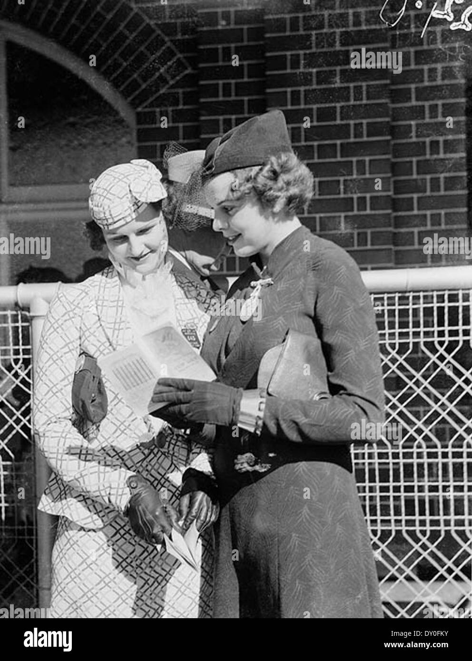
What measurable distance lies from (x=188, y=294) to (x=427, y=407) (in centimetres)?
98

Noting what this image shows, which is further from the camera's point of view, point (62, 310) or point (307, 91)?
point (307, 91)

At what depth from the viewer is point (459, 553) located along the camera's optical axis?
3.62m

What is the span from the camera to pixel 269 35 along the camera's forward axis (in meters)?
4.36

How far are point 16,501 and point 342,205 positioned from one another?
1.81 meters

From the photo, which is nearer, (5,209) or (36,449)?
(36,449)

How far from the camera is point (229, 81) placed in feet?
14.7

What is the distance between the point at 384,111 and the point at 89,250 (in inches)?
56.2

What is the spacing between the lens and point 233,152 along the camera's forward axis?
2.89m

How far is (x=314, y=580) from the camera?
2.78 m

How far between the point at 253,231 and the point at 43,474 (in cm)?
129

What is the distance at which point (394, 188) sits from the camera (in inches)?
177

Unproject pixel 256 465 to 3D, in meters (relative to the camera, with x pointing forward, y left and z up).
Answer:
(2.83, -0.05, -0.37)

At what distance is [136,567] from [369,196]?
201 centimetres

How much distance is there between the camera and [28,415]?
3893mm

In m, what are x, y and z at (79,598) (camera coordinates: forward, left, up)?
(3.16, 0.47, -0.81)

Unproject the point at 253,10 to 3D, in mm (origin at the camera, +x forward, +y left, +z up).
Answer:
(4344, -72, 1330)

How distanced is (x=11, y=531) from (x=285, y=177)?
1.79m

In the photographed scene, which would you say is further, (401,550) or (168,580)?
(401,550)

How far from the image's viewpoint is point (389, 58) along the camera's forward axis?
4344mm

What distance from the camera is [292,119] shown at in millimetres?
4445
